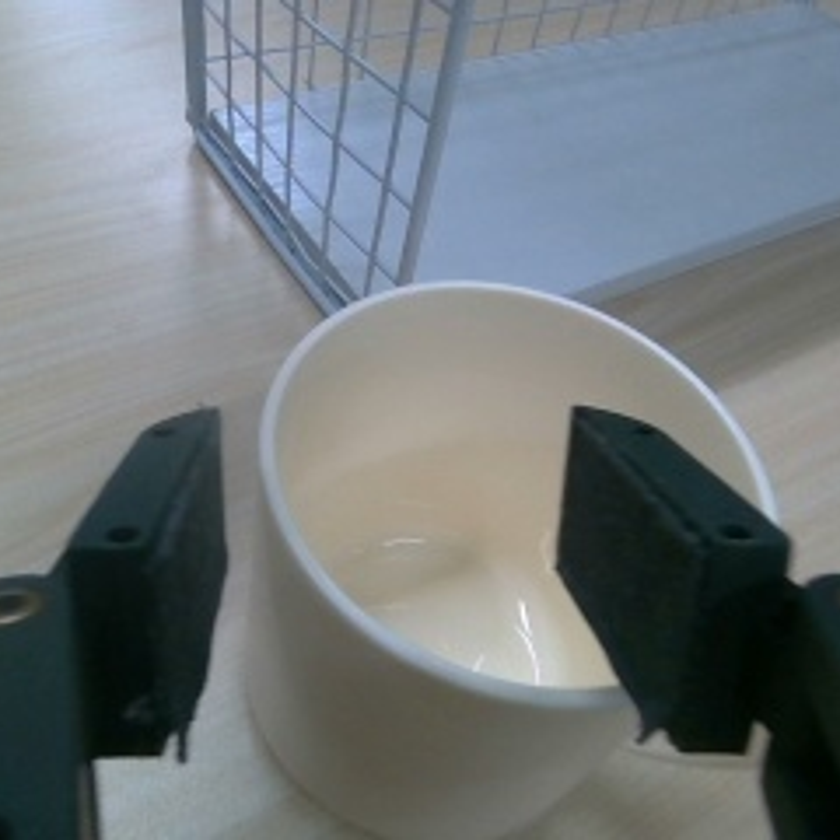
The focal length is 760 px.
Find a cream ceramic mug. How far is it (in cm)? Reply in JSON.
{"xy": [442, 708], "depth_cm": 11.1}
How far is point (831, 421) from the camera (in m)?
0.260
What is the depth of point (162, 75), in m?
0.361
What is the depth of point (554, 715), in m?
0.087
